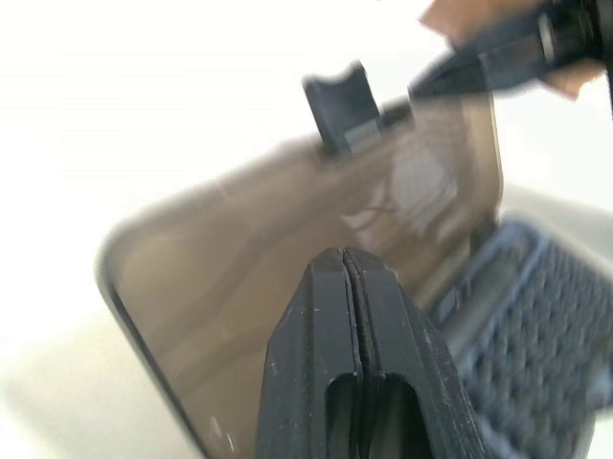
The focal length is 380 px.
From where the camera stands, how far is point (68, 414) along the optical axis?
0.127m

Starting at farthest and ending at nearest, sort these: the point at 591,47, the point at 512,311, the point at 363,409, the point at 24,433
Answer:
the point at 512,311, the point at 591,47, the point at 24,433, the point at 363,409

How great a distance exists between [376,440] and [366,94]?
131 millimetres

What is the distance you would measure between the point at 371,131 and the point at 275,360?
118 millimetres

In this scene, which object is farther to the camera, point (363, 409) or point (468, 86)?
point (468, 86)

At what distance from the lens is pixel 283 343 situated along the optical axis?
66 millimetres

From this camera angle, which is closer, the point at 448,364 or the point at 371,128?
the point at 448,364

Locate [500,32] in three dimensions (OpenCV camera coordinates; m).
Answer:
(0.079, -0.081, 0.153)

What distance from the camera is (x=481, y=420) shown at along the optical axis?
0.482 feet

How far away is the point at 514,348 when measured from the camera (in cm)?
17.5

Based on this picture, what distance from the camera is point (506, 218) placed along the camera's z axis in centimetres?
24.5

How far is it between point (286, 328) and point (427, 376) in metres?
0.025

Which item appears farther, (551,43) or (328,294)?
(551,43)

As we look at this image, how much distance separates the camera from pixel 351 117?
0.497 feet

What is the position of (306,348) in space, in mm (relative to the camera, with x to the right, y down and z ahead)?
(0, 20, 63)

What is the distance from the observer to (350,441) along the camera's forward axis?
0.063m

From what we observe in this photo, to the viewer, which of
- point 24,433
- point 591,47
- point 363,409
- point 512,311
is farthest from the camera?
point 512,311

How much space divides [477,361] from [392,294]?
0.397ft

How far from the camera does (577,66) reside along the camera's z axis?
6.09 inches

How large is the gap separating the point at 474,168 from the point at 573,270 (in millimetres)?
95

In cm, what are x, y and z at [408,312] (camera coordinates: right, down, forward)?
(1.8, 1.5, 6.9)

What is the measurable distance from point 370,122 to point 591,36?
0.094m

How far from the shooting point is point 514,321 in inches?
7.30
